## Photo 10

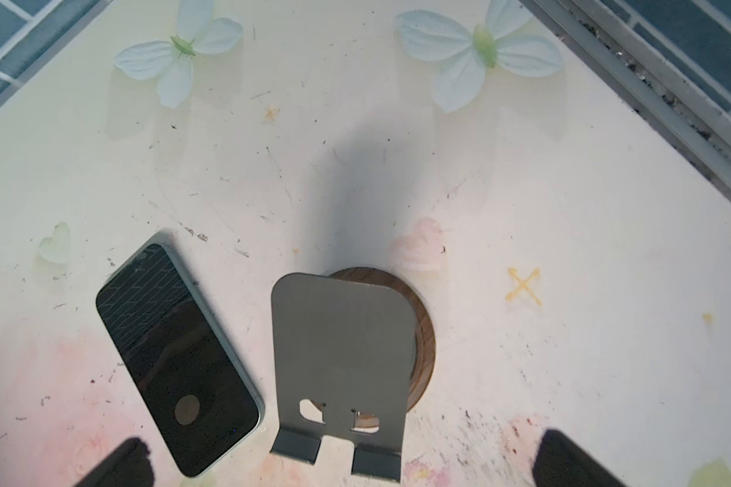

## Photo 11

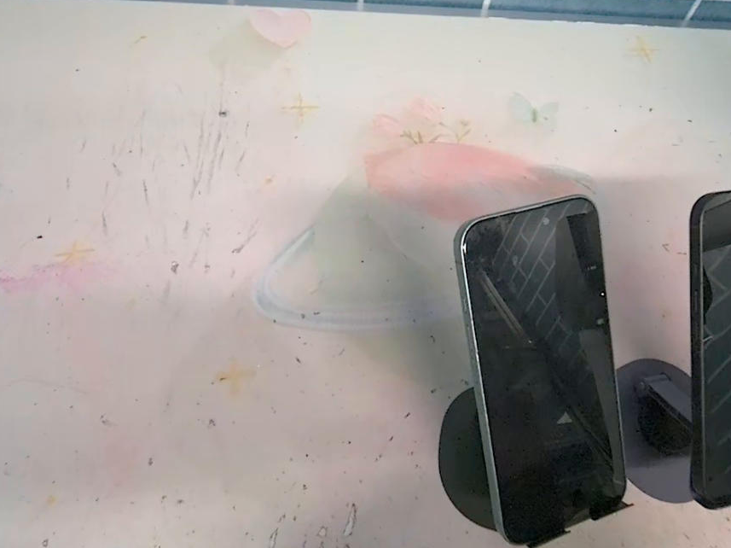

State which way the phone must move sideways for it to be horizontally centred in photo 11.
left
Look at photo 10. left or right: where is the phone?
left
